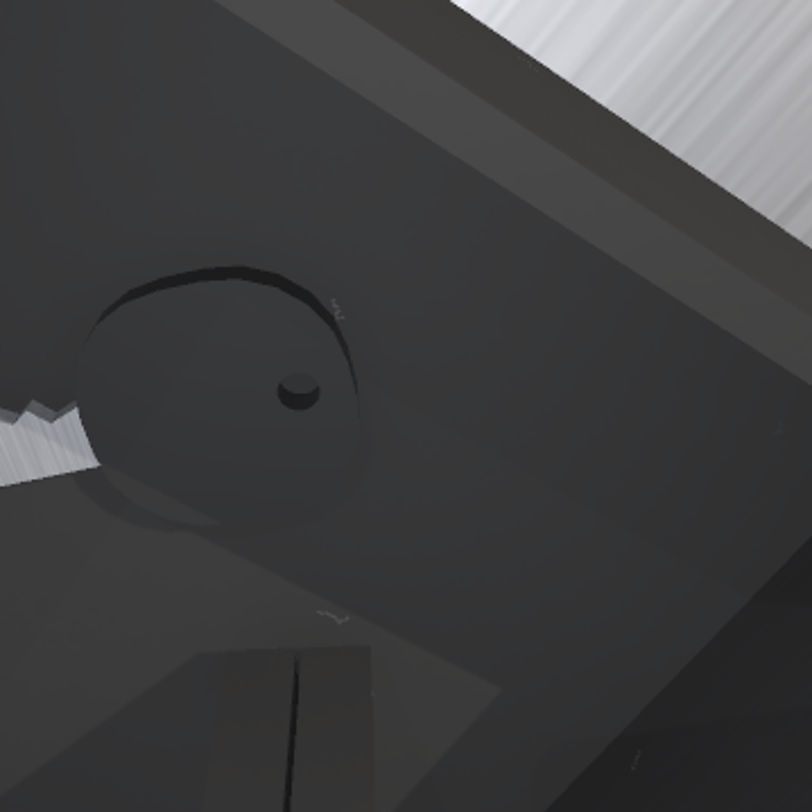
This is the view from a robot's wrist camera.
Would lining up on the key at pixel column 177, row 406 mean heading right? no
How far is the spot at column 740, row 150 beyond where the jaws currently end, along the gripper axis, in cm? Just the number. 0.8
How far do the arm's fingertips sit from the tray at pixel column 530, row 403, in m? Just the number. 0.040
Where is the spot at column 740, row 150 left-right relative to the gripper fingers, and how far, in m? right by 0.042
